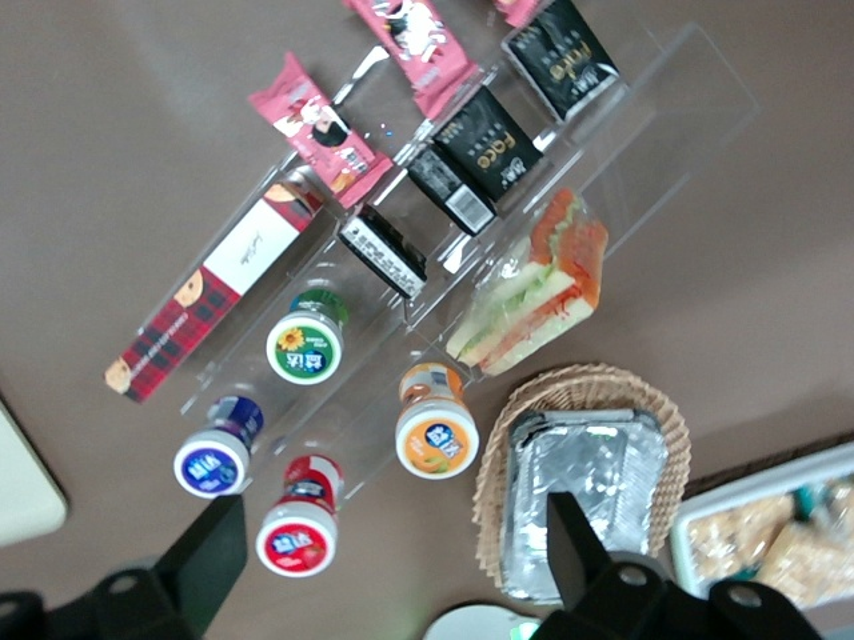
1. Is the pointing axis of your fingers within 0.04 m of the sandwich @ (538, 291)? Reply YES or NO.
NO
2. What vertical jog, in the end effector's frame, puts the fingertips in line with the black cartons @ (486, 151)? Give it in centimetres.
15.0 cm up
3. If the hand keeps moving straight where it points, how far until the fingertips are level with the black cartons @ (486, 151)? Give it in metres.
~0.254 m
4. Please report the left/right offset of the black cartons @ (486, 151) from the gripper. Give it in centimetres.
4.9 cm to the right
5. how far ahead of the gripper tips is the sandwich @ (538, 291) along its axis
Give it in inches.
~5.8 in
